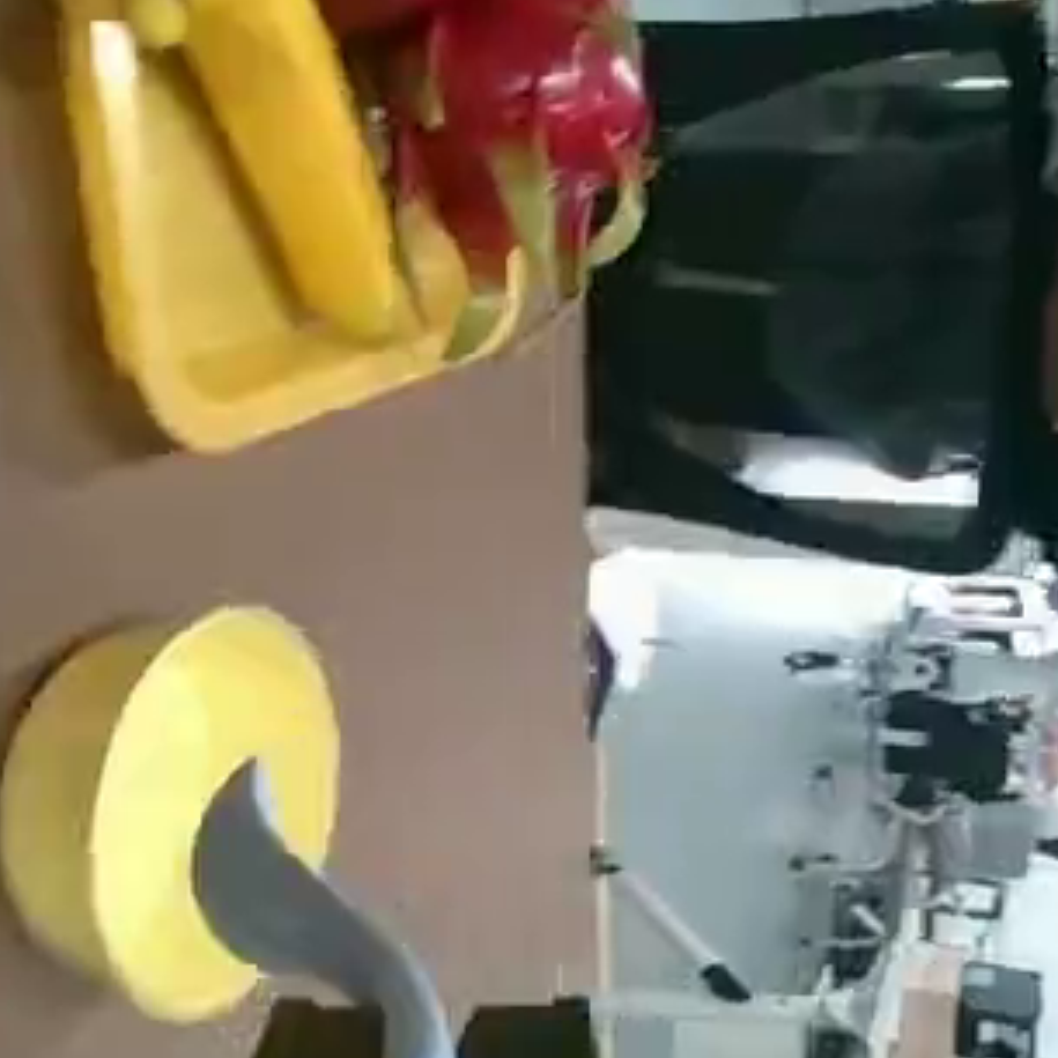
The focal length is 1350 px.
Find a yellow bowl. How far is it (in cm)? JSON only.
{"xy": [78, 837], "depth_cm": 34.3}
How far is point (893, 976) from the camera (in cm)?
256.6
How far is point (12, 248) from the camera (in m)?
0.36
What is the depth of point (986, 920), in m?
5.87
